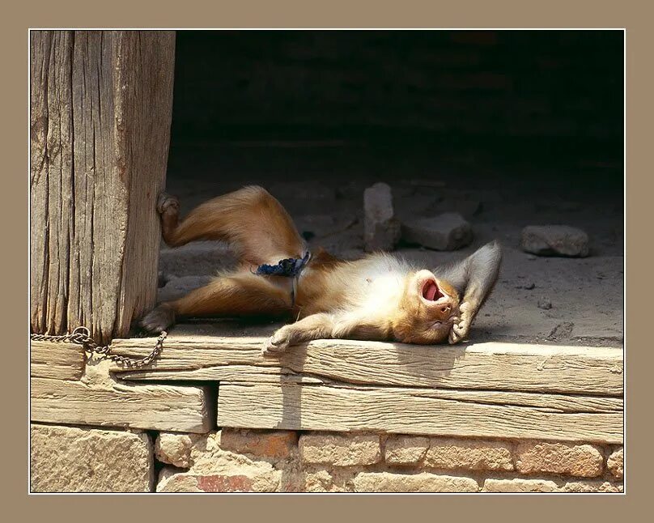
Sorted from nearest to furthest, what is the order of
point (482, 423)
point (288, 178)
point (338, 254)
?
1. point (482, 423)
2. point (338, 254)
3. point (288, 178)

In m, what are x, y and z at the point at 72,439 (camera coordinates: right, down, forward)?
(-1.46, 1.02, 5.49)

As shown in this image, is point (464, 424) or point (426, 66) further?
point (426, 66)

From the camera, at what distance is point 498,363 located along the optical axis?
16.8 feet

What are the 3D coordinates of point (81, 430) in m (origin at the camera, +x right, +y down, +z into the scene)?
(-1.41, 0.97, 5.48)

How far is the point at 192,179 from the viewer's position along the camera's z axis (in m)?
9.20

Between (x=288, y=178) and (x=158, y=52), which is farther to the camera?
(x=288, y=178)

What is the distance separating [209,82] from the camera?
33.6 feet

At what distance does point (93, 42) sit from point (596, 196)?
216 inches

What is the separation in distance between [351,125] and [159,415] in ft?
17.8

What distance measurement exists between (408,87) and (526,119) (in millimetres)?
1272

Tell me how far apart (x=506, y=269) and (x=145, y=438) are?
10.1ft

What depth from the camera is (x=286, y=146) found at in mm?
10070

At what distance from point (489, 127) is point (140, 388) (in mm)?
5742

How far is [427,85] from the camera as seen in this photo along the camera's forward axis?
32.9ft

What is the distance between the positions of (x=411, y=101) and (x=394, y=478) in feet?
18.2

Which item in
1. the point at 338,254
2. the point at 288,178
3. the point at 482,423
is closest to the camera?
the point at 482,423

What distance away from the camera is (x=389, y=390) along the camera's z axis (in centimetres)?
526

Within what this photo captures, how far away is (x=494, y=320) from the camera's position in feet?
19.5

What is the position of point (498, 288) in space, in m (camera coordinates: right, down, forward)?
(1.21, 0.19, 6.74)

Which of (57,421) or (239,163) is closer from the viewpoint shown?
(57,421)

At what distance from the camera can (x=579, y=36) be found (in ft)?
32.4

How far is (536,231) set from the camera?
7.48 meters
